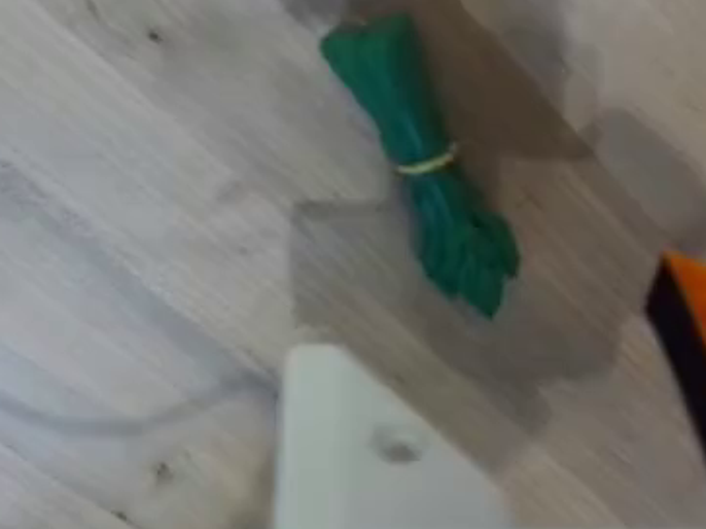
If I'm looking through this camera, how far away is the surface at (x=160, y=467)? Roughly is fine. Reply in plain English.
Around 27 cm.

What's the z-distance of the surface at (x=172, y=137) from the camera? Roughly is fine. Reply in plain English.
The depth is 24 cm.

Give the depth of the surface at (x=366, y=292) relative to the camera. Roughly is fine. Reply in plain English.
Estimated at 26 cm.

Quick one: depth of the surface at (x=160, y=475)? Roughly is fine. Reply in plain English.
Close to 27 cm.

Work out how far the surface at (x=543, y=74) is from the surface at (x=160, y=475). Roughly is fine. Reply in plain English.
They're about 20 cm apart.

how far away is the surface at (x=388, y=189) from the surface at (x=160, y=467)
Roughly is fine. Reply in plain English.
It comes to 13 cm.

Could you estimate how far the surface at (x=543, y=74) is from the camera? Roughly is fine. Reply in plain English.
Roughly 25 cm from the viewpoint.

